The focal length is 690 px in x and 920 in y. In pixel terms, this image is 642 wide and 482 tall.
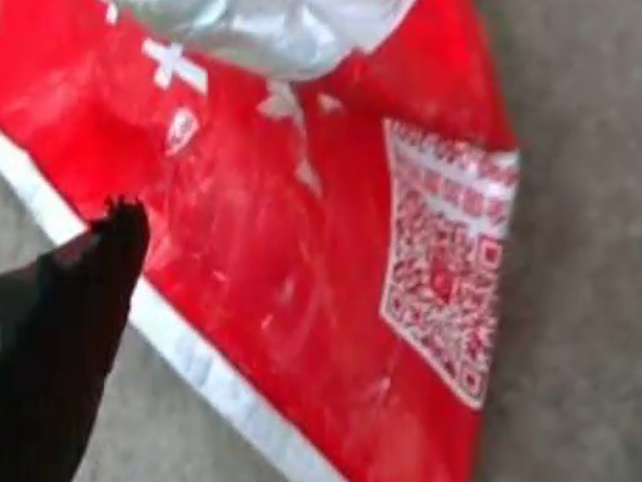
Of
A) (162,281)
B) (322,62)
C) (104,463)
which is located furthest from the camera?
(104,463)

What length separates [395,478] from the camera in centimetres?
13.2

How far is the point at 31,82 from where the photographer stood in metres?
0.186

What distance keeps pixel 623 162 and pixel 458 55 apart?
40 mm

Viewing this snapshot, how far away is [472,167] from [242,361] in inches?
2.35

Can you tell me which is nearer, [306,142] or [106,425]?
[306,142]

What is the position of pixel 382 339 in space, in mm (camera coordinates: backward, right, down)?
(-134, 12, 14)

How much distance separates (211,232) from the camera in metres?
0.153

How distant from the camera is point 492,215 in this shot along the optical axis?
114 millimetres

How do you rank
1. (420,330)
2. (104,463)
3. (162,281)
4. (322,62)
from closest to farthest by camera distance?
(322,62)
(420,330)
(162,281)
(104,463)

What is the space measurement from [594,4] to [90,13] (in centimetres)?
12.2

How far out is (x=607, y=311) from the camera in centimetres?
12.6

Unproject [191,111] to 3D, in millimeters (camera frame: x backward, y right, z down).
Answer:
(-160, -29, -22)

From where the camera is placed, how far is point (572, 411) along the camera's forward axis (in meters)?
0.127

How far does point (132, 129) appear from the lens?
16.7 cm

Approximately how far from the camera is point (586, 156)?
0.425 feet

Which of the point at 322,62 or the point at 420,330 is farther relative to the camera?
the point at 420,330

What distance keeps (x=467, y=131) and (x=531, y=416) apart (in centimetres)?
4.8

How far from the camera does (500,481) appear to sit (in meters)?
0.133

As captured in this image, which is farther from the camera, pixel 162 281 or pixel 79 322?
pixel 162 281

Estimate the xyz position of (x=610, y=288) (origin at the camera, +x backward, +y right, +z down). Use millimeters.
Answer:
(-126, 55, 7)

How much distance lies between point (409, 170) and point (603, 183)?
3.9cm

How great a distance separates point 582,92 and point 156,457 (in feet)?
0.390
